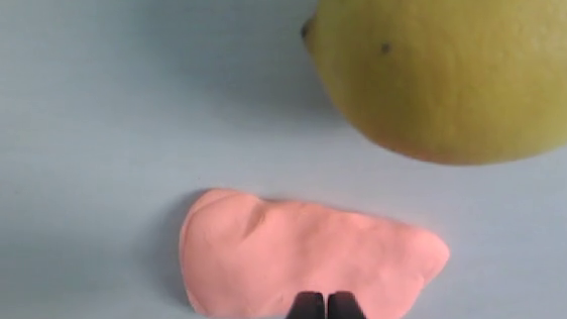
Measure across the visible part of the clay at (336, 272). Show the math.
Physical span ≈ 7.6 cm
Edges: (180, 246), (424, 287)
Span in pixels = √((424 − 180)² + (287 − 246)²) = 247 px
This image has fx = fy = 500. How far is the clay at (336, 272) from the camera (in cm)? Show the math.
Depth = focal length × physical span ÷ span in pixels = 500 × 7.6 ÷ 247 = 15.4 cm
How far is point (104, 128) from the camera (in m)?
0.149
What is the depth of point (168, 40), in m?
0.141
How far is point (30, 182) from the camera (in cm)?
15.4
